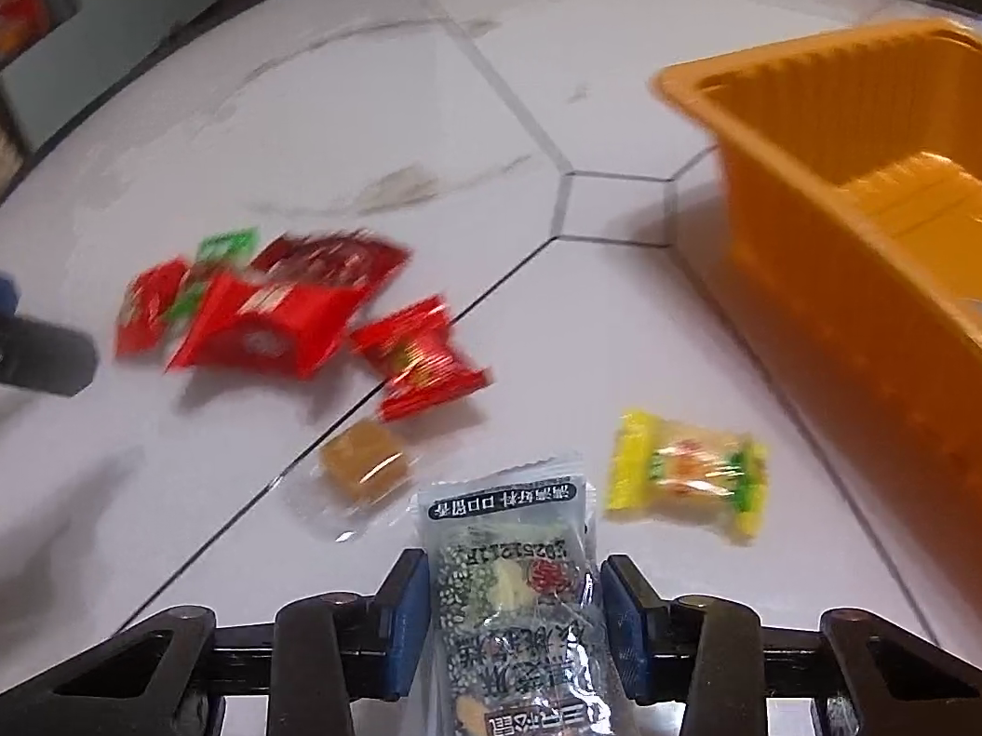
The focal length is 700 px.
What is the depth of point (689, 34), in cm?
38.0
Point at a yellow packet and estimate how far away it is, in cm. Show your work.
Location: (706, 475)
Edge pixels: (612, 457), (766, 490)
Apparent size = sqrt((766 - 612)**2 + (490 - 457)**2) = 157 px
Real size ~ 4.5 cm
Depth = focal length * real size / apparent size = 700 * 4.5 / 157 = 20.1 cm
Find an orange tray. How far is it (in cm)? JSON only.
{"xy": [908, 177], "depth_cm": 28.1}
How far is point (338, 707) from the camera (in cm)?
6.7
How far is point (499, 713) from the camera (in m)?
0.117
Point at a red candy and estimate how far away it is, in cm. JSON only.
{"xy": [411, 349], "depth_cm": 21.1}
